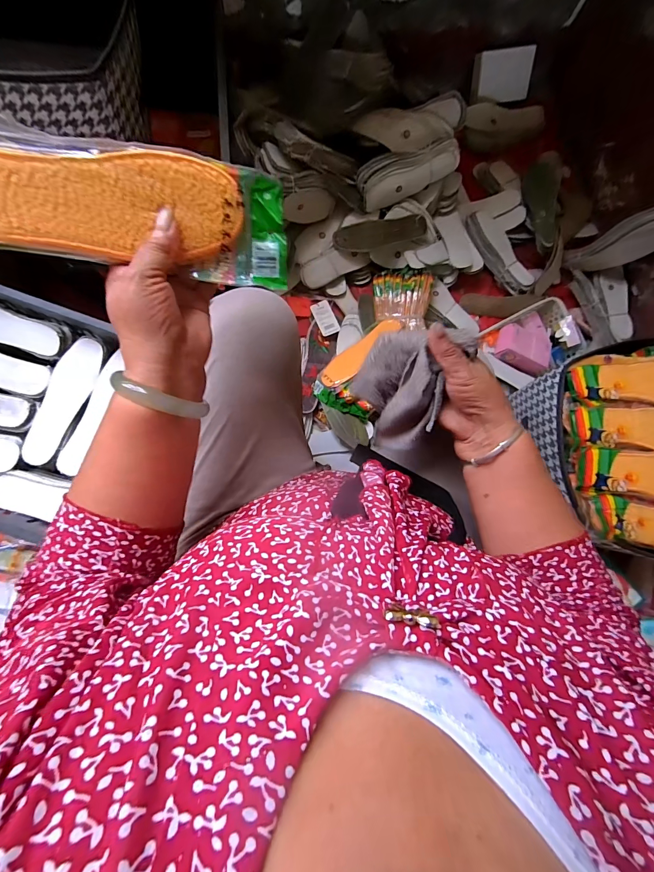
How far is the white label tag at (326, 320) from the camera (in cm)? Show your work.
Endpoints: (317, 302), (333, 334)
True size ≈ 8.5 cm
Size in pixels = √((333 - 317)² + (334 - 302)²) = 36 px
Focal length ≈ 350 px
Depth = focal length × true size / size in pixels = 350 × 8.5 / 36 = 82.6 cm
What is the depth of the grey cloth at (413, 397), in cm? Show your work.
Endpoints: (446, 330), (377, 450)
True size ≈ 13.9 cm
Size in pixels = √((446 - 377)² + (450 - 330)²) = 138 px
Depth = focal length × true size / size in pixels = 350 × 13.9 / 138 = 35.3 cm
